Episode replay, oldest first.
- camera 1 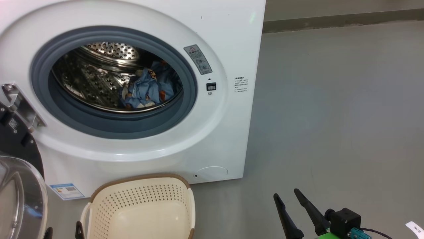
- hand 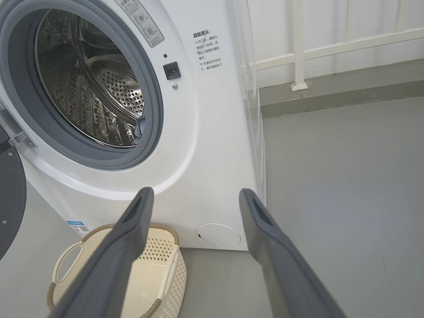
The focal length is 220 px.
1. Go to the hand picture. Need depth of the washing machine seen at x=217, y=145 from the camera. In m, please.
0.354 m
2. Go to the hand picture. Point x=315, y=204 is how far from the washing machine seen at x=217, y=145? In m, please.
0.397 m
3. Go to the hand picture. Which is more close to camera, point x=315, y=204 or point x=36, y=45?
point x=36, y=45
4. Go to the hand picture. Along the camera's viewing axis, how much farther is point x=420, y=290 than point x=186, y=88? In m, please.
0.079 m
